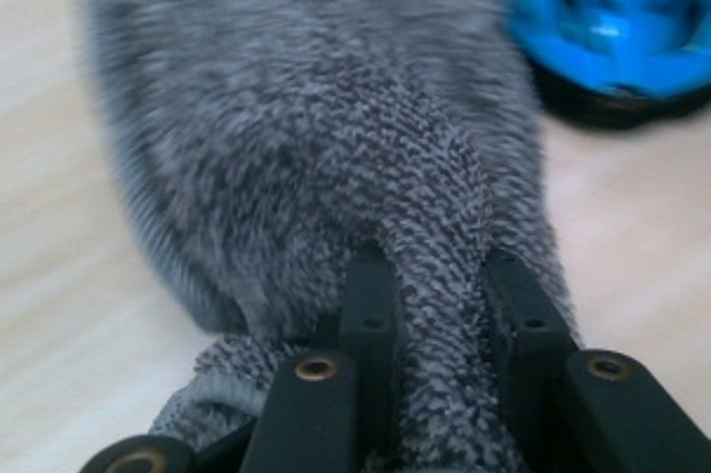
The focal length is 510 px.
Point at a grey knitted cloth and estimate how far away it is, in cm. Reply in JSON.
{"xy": [321, 107], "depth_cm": 10.1}
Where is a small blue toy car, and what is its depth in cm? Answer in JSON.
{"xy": [632, 38], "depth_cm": 13.0}
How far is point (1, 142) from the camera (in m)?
0.141
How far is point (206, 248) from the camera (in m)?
0.098
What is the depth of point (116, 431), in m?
0.114
